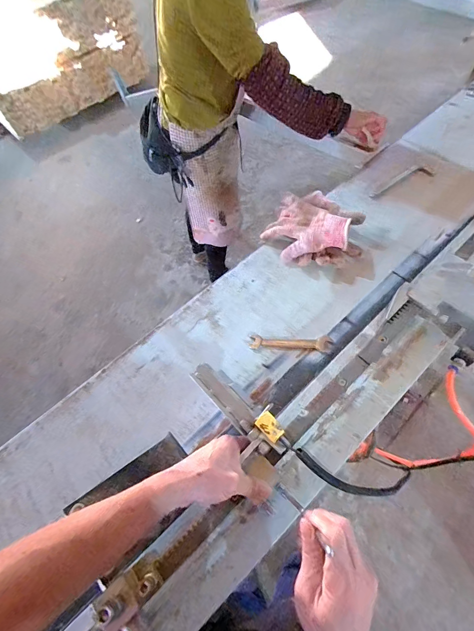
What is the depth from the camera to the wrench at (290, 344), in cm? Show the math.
Edge pixels: (248, 343), (333, 344)
Real size parallel to the image plane ≈ 15.5 cm
Size in the image = √((333 - 248)² + (344 - 343)²) = 85 px
Focal length ≈ 320 px
Depth = focal length × real size / size in the image = 320 × 15.5 / 85 = 58.4 cm
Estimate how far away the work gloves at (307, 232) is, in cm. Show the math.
Edge pixels: (270, 223), (362, 223)
Real size parallel to the image plane ≈ 19.6 cm
Size in the image = 362 - 270 = 92 px
Depth = focal length × real size / size in the image = 320 × 19.6 / 92 = 68.2 cm
